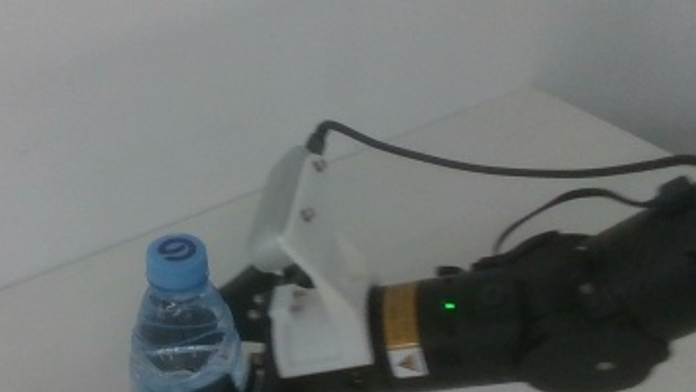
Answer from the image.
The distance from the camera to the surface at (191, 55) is sixty-seven centimetres.
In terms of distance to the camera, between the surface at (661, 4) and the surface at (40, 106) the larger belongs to the surface at (661, 4).
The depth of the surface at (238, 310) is forty-five centimetres.
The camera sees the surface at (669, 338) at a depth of thirty-eight centimetres.
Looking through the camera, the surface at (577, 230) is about seventy-four centimetres away.
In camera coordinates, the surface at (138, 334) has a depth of forty-five centimetres.
